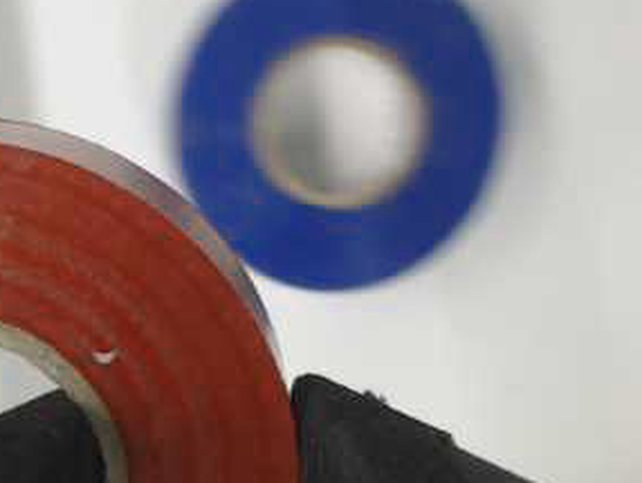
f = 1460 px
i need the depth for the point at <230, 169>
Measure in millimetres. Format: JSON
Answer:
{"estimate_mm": 317}
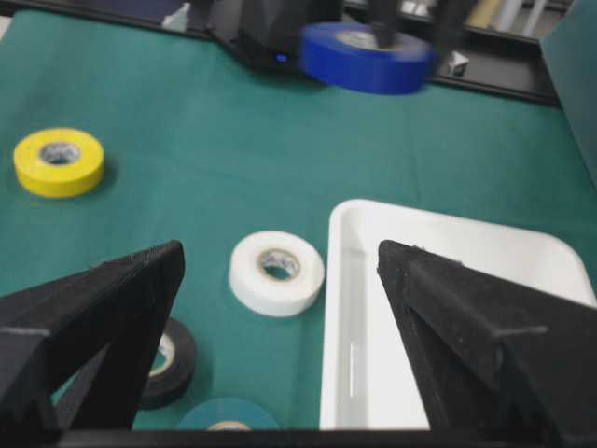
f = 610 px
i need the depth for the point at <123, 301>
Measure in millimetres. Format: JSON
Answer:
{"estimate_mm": 114}
